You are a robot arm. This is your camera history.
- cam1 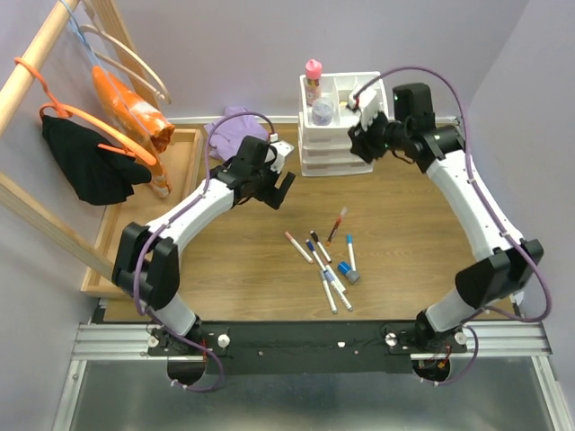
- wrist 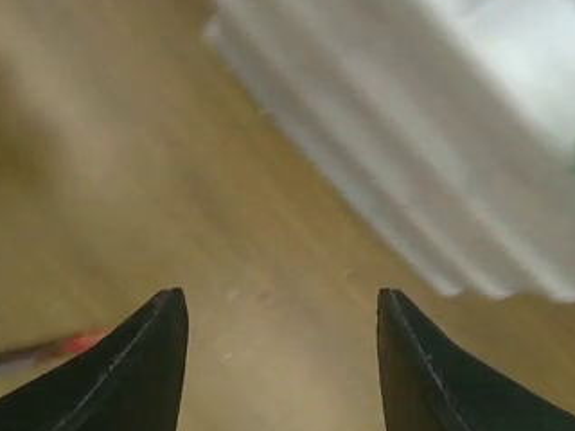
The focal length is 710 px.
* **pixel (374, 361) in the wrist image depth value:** 45 cm
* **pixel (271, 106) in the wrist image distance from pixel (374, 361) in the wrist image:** 17 cm
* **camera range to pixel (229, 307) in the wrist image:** 43 cm
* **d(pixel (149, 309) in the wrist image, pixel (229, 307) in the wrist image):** 30 cm
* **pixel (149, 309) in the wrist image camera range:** 13 cm
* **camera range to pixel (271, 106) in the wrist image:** 42 cm
